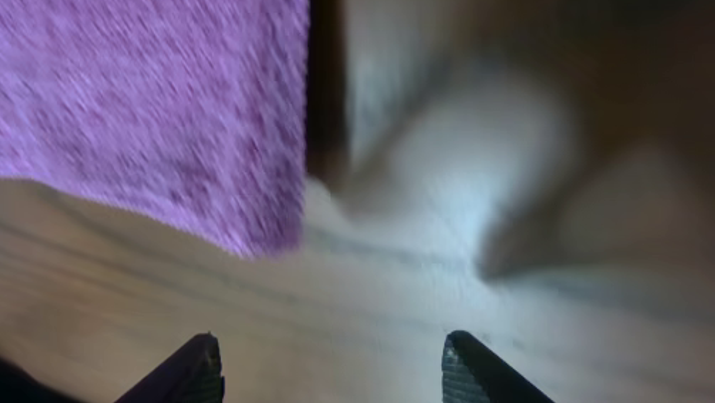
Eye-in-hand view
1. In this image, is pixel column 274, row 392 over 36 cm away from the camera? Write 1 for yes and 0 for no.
0
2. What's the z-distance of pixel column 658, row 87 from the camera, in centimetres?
roughly 7.2 cm
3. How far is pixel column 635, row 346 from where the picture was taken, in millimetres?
roughly 98 mm
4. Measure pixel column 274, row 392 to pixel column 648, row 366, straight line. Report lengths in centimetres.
roughly 11.9 cm
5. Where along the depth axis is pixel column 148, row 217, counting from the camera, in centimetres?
roughly 14.3 cm
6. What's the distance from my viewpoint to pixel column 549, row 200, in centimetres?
roughly 8.8 cm
